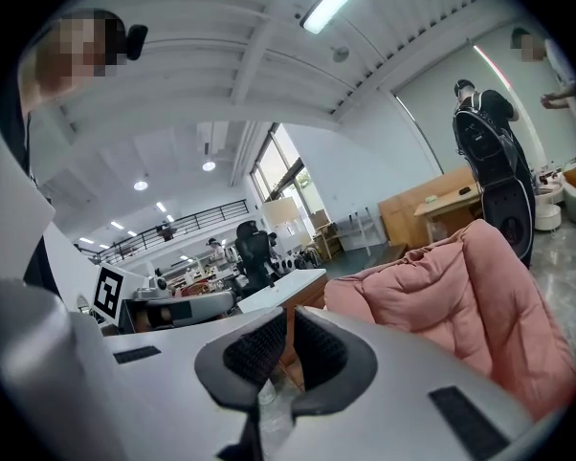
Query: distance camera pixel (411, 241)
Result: 203.5 cm
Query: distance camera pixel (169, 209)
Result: 457.7 cm
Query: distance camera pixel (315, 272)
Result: 112.1 cm
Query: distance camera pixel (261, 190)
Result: 564.8 cm
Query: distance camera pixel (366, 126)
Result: 211.3 cm
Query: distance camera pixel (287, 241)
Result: 391.0 cm
